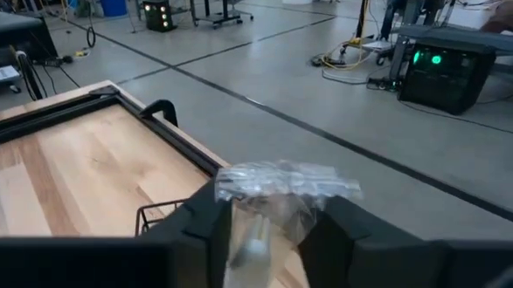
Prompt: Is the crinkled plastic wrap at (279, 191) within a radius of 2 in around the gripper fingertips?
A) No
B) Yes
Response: B

